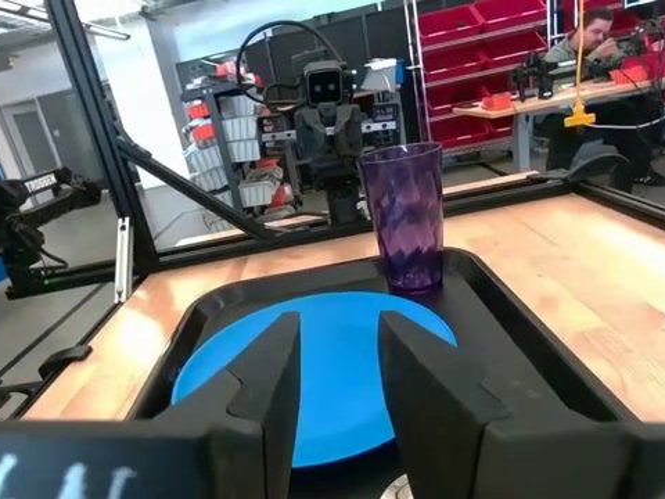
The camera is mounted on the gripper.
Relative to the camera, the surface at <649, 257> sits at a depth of 483 millimetres.
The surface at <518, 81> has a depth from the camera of 2495 millimetres.
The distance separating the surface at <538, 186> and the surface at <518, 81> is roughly 2064 millimetres.
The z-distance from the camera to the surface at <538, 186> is 724 millimetres.
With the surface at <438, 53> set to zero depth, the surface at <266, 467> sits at -3607 millimetres.
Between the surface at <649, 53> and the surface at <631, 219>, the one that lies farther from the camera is the surface at <649, 53>.
